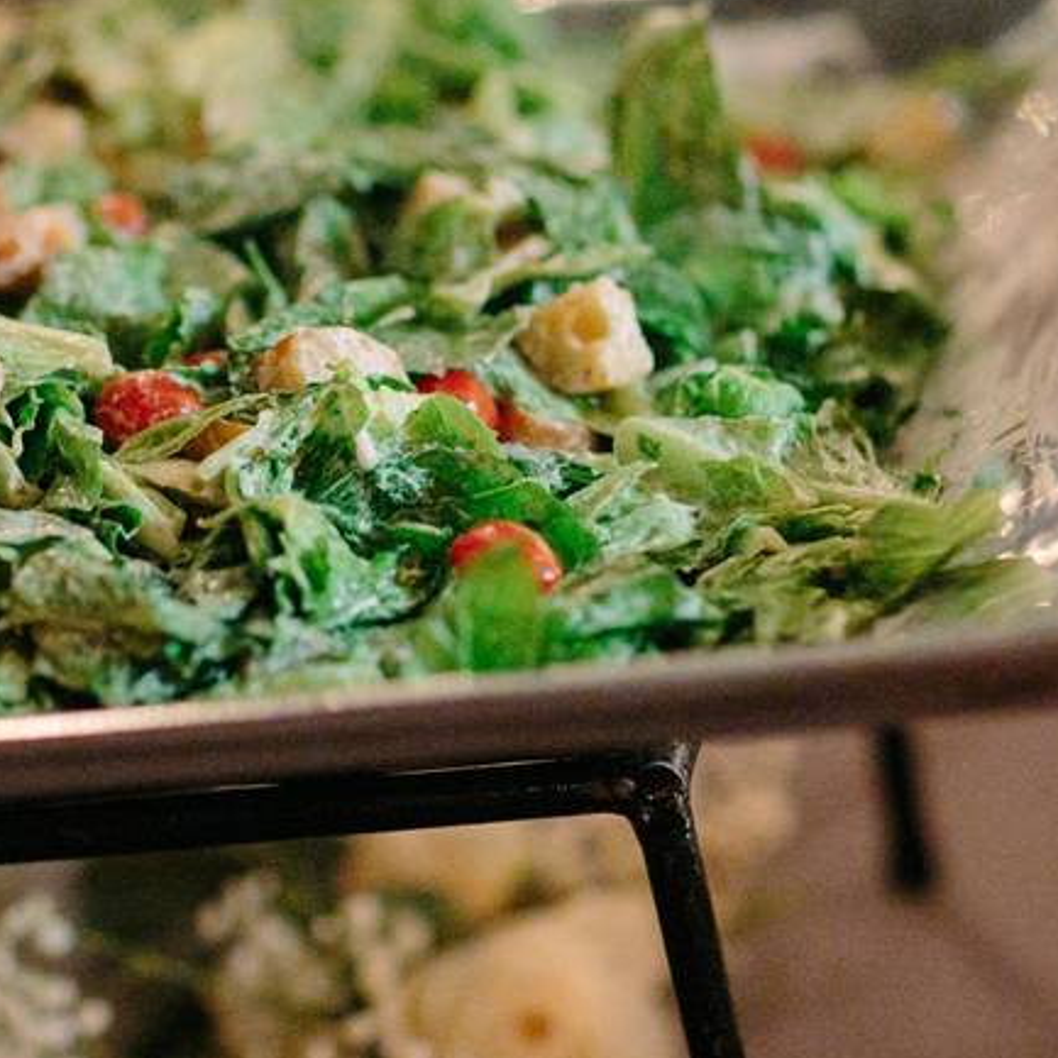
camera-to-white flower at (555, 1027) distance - 659 millimetres
